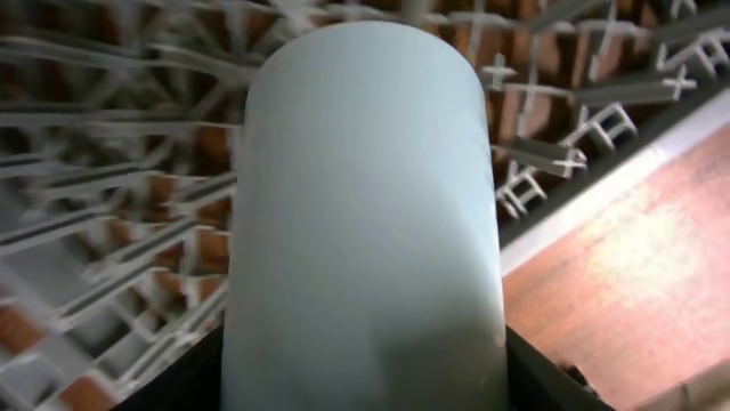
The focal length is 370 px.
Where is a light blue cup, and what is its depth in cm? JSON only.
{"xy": [365, 206], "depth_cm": 6.7}
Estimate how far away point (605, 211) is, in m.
0.262
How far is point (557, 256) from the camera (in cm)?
27.3
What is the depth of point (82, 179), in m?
0.270
